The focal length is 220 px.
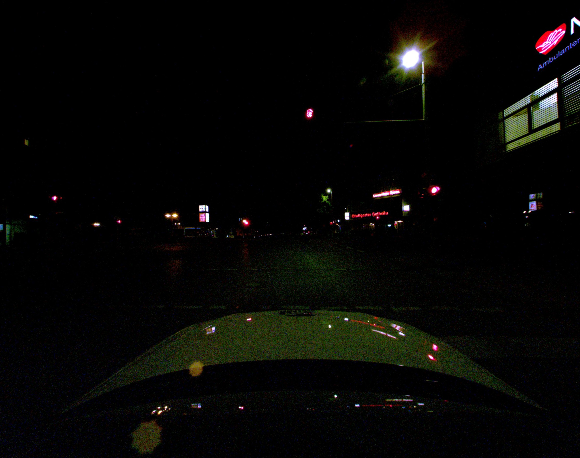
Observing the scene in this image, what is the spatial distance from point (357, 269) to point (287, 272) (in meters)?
2.74

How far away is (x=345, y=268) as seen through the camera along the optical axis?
8395 millimetres

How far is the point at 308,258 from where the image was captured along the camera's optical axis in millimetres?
11500

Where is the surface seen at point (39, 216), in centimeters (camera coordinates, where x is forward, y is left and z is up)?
(2484, 2916, 125)

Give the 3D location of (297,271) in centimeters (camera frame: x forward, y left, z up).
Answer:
(781, -11, -157)

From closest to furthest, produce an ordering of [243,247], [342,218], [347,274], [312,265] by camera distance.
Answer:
[347,274], [312,265], [243,247], [342,218]

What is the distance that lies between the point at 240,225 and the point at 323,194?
57.0 ft

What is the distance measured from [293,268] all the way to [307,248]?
9.00 metres

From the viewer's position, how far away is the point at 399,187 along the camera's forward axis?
33.4 meters

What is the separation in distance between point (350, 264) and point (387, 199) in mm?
32654

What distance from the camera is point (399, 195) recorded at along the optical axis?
33.3 metres

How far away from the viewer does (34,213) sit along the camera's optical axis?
27624 millimetres

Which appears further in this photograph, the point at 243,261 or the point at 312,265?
the point at 243,261

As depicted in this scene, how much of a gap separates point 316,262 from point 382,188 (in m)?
29.9

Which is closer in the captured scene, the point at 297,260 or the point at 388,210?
the point at 297,260

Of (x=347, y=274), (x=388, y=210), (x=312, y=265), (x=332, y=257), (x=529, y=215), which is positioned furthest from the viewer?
(x=388, y=210)

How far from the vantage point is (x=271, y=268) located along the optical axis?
337 inches

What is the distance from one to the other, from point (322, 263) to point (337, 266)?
41.8 inches

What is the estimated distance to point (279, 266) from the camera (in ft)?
29.9

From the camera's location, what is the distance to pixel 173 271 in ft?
28.0

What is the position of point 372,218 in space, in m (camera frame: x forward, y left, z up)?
(36.88, -13.32, 1.60)

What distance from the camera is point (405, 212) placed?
32983 mm

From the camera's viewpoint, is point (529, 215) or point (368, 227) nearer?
point (529, 215)
